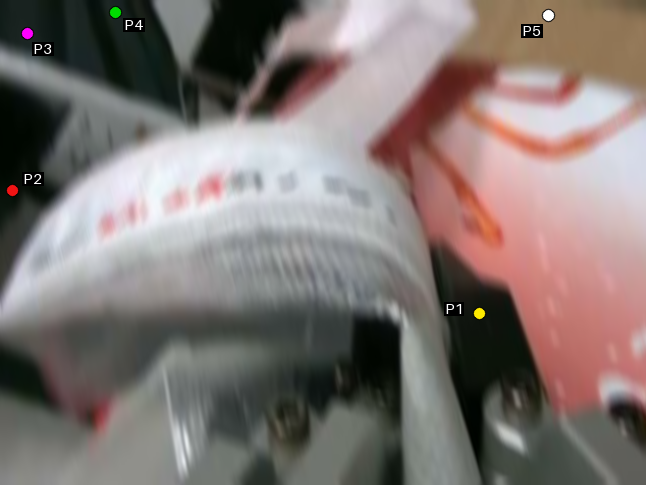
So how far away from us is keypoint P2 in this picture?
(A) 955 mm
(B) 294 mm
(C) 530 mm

A

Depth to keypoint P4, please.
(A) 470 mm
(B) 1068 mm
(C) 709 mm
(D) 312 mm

B

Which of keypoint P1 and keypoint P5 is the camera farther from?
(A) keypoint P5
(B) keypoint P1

A

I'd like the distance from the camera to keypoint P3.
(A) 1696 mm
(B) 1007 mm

B

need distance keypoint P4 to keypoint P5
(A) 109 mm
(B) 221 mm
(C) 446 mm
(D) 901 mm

D

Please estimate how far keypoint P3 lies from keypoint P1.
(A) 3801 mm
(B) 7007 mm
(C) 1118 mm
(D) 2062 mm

C

